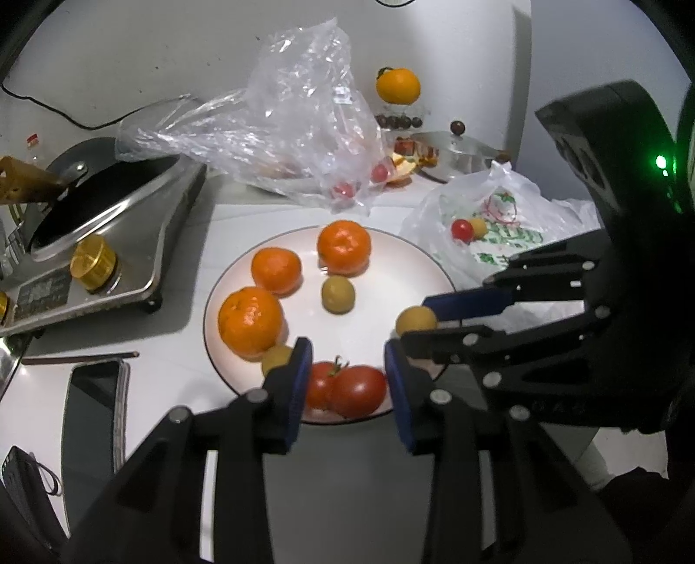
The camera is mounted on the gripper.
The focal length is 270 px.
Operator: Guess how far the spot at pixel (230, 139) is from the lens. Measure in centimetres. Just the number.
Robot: 30.2
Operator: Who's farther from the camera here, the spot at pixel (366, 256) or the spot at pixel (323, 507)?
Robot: spot at pixel (366, 256)
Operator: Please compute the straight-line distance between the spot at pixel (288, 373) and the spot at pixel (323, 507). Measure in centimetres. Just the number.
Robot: 8.8
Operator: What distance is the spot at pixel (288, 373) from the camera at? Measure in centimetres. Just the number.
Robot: 9.0
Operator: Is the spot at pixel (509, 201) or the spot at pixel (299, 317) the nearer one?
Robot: spot at pixel (299, 317)
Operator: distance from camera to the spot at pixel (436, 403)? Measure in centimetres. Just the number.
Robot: 7.1
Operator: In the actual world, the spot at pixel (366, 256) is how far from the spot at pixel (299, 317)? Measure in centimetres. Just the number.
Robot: 7.3
